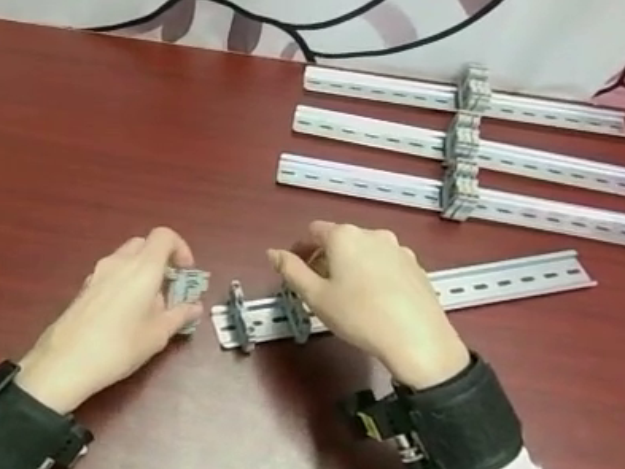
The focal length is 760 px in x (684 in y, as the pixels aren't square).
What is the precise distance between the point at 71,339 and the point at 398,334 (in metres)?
0.178

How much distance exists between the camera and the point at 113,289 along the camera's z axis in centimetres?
43.6

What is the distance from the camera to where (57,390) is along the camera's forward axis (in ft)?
1.302

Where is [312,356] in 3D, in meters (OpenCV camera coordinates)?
(-0.002, 0.095, 0.556)

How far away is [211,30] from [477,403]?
469mm

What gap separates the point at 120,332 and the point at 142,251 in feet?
0.200

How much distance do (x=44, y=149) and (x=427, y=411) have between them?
392 millimetres

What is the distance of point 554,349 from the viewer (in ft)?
1.993

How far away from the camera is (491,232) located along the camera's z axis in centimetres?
65.6

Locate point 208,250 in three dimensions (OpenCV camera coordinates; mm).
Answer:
(-82, 14, 591)

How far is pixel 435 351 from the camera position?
0.423 metres

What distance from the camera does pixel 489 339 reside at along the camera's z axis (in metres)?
0.605

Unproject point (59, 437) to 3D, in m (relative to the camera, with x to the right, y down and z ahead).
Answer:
(-0.133, 0.120, 0.392)

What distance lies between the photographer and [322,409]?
1.757 ft

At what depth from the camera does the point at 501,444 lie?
1.344ft

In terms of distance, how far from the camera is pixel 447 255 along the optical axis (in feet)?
2.078
